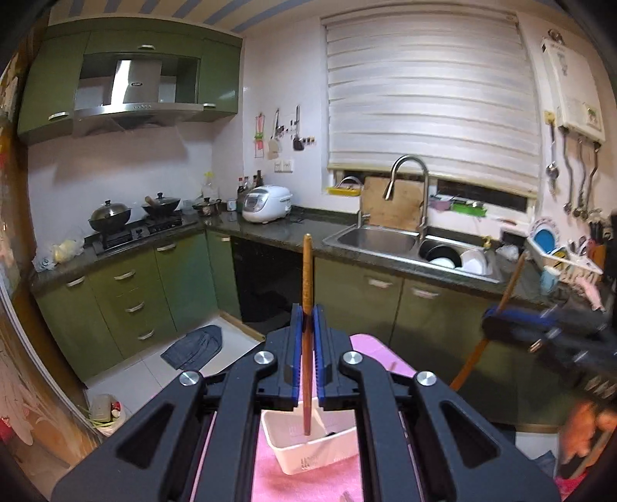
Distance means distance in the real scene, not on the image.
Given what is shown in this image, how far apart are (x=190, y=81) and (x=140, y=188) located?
0.94 m

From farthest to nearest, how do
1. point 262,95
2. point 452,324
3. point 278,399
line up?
point 262,95
point 452,324
point 278,399

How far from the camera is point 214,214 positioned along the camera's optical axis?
1771 millimetres

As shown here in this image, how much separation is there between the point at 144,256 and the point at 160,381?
783 mm

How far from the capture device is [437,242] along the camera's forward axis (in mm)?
1075

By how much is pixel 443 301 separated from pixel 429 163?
2.807ft

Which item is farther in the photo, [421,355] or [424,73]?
[424,73]

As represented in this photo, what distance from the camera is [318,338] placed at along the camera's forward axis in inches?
3.68

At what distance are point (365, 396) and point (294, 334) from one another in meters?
0.04

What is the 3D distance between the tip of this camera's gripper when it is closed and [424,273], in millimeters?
781

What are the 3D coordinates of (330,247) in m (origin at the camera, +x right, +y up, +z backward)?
(0.107, 0.027, -1.048)

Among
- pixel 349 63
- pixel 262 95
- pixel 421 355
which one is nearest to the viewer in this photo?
pixel 421 355

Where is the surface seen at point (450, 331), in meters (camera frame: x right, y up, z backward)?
(0.560, -0.301, -0.766)

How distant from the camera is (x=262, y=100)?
1.62 meters

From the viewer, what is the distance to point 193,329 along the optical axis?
1625 millimetres

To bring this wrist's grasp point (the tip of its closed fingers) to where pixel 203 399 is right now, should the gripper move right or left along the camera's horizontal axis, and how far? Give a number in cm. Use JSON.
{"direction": "left", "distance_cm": 3.4}

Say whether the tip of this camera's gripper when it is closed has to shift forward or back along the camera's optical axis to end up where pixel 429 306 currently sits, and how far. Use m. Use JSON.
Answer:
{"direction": "forward", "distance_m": 0.670}

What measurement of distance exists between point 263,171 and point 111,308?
150.6cm

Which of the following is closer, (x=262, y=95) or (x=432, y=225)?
(x=432, y=225)

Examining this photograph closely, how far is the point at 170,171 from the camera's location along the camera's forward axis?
169.6cm

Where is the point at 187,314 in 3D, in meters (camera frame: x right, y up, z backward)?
(-0.870, -0.447, -1.550)

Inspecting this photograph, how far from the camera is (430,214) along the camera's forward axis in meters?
1.22

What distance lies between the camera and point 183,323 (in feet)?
5.01

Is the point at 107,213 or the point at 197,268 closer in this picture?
the point at 107,213

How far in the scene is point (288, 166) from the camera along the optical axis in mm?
1677

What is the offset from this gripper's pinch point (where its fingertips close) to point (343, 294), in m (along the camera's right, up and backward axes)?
(0.161, -0.143, -0.900)

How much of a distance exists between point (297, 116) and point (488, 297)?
160.0 centimetres
